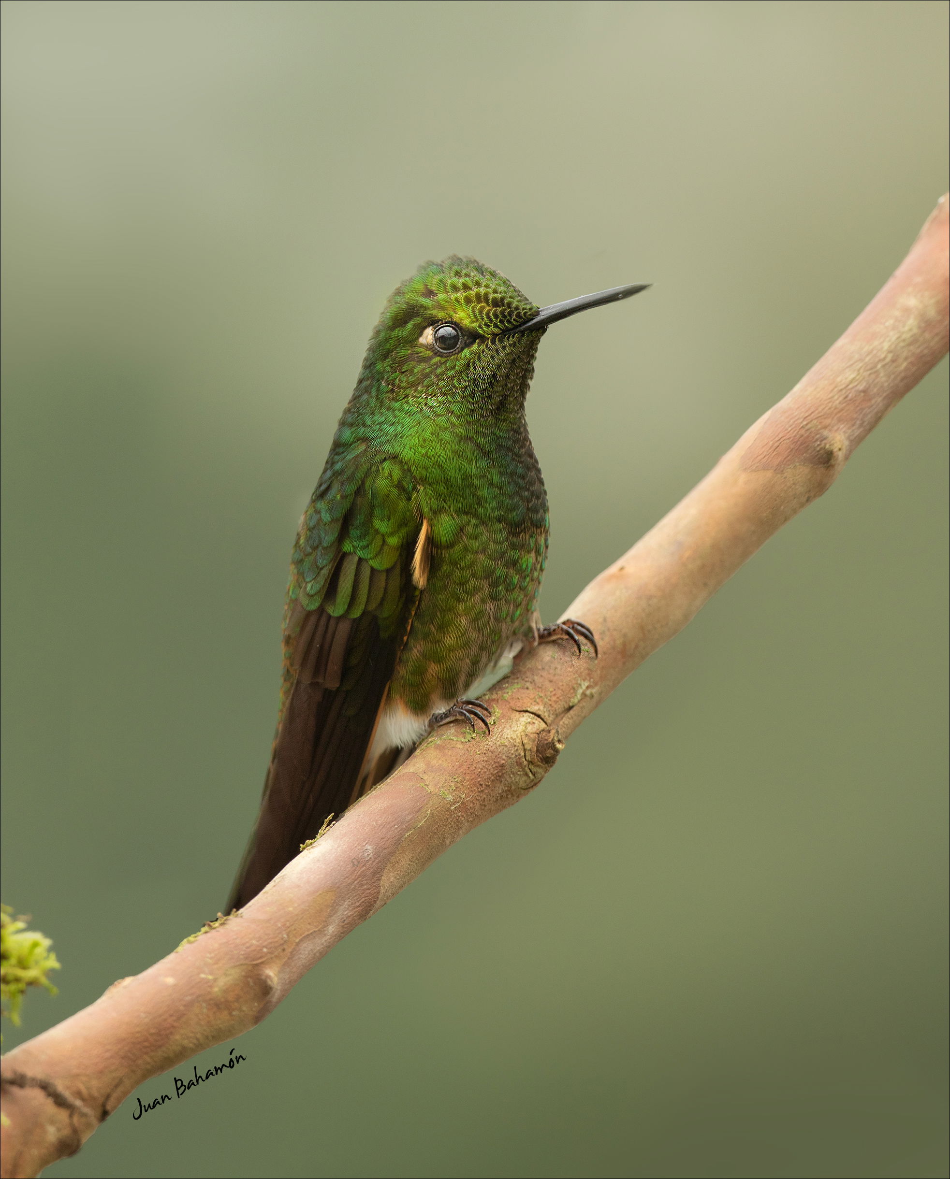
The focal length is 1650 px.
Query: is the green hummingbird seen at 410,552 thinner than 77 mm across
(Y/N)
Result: Y.
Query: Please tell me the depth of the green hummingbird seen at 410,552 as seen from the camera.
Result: As far as I can tell, the green hummingbird seen at 410,552 is 217 mm from the camera.
